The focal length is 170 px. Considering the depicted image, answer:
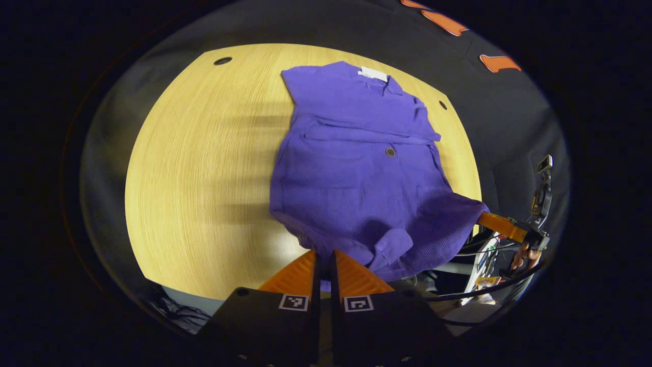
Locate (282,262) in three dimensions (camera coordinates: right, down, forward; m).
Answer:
(-0.072, 0.148, 0.240)

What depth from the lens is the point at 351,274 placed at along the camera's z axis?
99mm

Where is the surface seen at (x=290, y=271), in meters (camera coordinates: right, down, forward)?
(-0.026, 0.071, 0.102)

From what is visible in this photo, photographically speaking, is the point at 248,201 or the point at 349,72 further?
the point at 349,72

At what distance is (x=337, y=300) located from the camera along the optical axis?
0.071 metres

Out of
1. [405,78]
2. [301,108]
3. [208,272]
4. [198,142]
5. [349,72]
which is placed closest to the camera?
[208,272]

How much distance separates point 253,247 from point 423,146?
1.603 ft

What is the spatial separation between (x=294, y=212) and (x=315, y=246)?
0.129 m

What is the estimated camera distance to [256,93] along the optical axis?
0.287 metres

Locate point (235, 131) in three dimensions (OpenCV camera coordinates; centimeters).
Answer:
(-17.2, -11.6, 26.0)

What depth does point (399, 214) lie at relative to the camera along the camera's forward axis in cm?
31.3

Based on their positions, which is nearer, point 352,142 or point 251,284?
point 251,284

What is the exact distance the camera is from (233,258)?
218 mm

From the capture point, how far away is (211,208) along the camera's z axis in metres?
0.225

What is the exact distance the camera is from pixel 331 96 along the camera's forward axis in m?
0.329

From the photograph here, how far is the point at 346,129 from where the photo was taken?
320mm

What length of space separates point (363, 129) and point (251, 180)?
26.1 centimetres

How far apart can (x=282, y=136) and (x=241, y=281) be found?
312mm

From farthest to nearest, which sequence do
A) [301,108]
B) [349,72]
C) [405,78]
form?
[405,78], [349,72], [301,108]

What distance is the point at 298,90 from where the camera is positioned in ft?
1.012

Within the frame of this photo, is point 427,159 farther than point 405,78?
No

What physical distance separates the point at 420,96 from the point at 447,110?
0.216 meters

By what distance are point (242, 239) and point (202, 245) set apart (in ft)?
0.273
